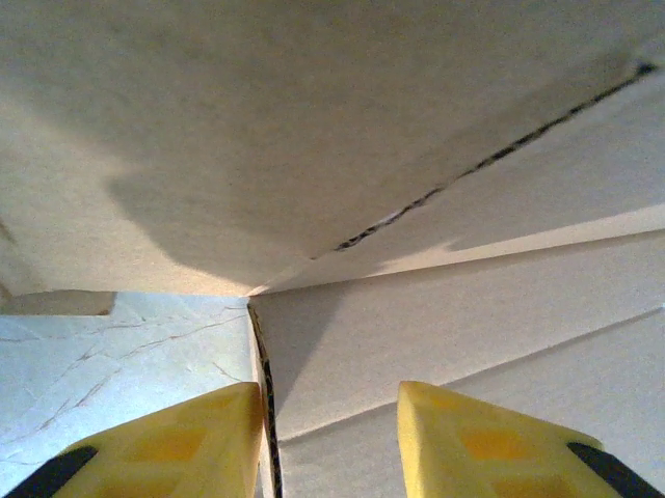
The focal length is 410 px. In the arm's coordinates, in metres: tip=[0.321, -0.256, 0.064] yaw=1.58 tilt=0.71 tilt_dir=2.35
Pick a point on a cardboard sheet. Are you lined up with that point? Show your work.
Cardboard sheet: pixel (594, 384)
Where the gripper would land, going straight down: (261, 365)
Gap right in the picture ≈ 0.192 m
Gap up in the picture ≈ -0.039 m
Picture right, in the arm's axes = (cos(yaw), sin(yaw)) = (cos(1.58), sin(1.58)) = (-0.009, 1.000)
Picture up, in the arm's axes = (-sin(yaw), cos(yaw)) = (-1.000, -0.009)
Move = gap right * picture right + gap up * picture up = 0.192 * (-0.009, 1.000) + (-0.039) * (-1.000, -0.009) = (0.037, 0.192) m
Goal = tip + move = (0.321, -0.256) + (0.037, 0.192) = (0.358, -0.064) m
Length of the move = sqrt(0.037^2 + 0.192^2) = 0.196 m
Lined up (within 0.02 m)? 0.196 >= 0.02, so no
